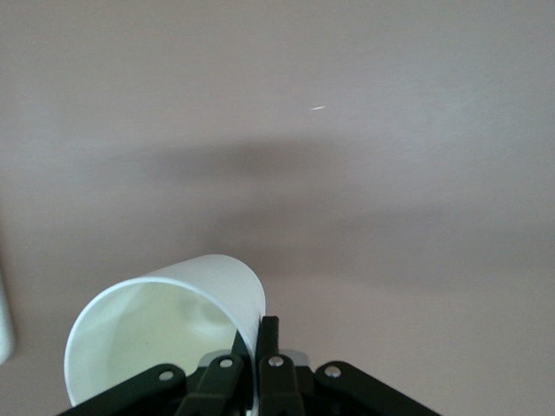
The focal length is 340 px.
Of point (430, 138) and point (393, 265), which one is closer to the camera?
point (430, 138)

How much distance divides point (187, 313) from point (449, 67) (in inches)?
10.08

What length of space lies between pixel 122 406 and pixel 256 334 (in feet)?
0.200

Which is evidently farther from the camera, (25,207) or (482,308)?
(25,207)

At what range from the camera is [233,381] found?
0.106 meters

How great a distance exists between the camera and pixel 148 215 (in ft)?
1.034

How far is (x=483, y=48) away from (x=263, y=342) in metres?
0.260

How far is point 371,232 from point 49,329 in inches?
13.45

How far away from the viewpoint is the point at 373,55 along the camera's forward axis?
0.262 metres

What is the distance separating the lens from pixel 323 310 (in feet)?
1.000

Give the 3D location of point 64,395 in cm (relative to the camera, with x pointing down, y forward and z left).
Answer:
(20.3, 36.8, 23.1)

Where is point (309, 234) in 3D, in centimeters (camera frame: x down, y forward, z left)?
(2.3, 29.4, -2.8)

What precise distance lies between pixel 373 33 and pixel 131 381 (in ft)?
0.885

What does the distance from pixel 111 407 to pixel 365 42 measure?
272 millimetres

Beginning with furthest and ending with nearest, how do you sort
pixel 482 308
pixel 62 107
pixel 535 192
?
pixel 62 107, pixel 482 308, pixel 535 192

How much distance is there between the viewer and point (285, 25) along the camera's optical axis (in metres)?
0.268

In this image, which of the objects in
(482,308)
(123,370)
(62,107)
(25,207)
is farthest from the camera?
(25,207)

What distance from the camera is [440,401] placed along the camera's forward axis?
303 millimetres

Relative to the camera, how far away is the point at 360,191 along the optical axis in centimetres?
28.1

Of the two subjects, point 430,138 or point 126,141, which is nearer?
point 430,138

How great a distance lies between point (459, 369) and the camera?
29.5cm

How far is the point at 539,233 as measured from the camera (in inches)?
10.44

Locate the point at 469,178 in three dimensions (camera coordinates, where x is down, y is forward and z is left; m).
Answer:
(-0.023, 0.266, -0.152)
